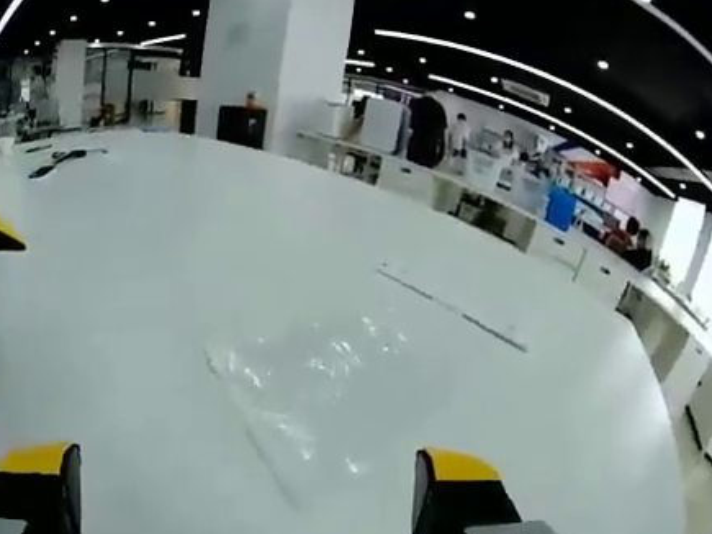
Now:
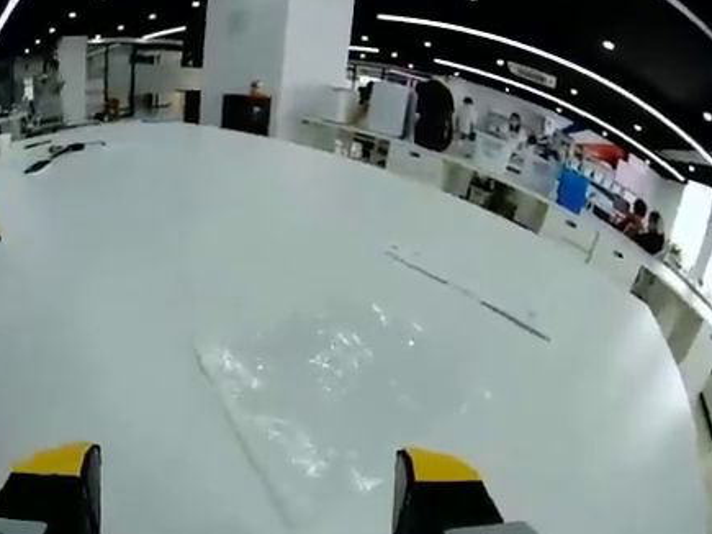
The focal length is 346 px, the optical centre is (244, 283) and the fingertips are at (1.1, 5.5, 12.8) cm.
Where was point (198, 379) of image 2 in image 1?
[208, 378]
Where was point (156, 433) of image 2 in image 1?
[169, 425]
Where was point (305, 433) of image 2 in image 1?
[306, 427]
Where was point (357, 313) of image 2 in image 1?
[349, 323]
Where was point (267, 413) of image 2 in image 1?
[272, 409]
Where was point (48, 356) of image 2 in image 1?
[63, 356]
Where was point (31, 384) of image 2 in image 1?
[48, 382]
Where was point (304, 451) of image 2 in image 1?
[308, 443]
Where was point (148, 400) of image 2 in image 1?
[160, 396]
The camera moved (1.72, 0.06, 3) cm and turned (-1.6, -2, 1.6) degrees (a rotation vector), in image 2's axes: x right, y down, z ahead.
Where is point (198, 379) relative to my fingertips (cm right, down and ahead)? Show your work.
Same point in image 1: (208, 378)
Lens distortion: small
With the camera's turn undone = (208, 378) rotated by (1.6, 2, -1.6) degrees = (223, 368)
Parallax in x = 223 - 198 = 25 px
Pixels from centre = 223 - 244 = -21 px
Depth = (focal length · move right - pixels from centre · move ahead) / parallax = (346 · 1.72 - (-21) · 3) / 25 = (595.12 - (-63)) / 25 = 658.12 / 25 = 26.3 cm
Right of the camera ≈ -3.6 cm
Down from the camera ≈ 7.5 cm
Offset = (right, down, depth) - fingertips = (-3.6, 7.5, 26.3) - (1.1, 5.5, 12.8) = (-4.7, 2.0, 13.5) cm
Between the fingers? no
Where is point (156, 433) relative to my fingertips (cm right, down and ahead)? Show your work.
Same point in image 1: (169, 425)
Lens distortion: too large to triangulate
Depth ≈ 21.2 cm
Right of the camera ≈ -5.9 cm
Down from the camera ≈ 10.1 cm
Offset = (right, down, depth) - fingertips = (-5.9, 10.1, 21.2) - (1.1, 5.5, 12.8) = (-7.0, 4.6, 8.4) cm
Between the fingers? no
